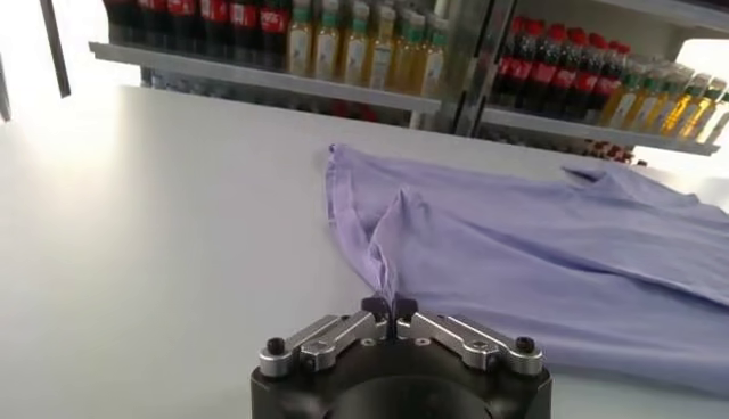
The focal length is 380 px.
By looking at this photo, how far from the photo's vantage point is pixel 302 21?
83.8 cm

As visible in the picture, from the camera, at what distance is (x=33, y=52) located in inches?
57.75

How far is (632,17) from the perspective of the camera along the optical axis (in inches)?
40.65

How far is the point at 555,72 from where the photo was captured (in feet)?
3.034

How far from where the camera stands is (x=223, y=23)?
0.827m

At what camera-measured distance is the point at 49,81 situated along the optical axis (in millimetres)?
1516

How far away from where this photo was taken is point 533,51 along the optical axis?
89.8 centimetres

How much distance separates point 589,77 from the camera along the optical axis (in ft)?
3.058
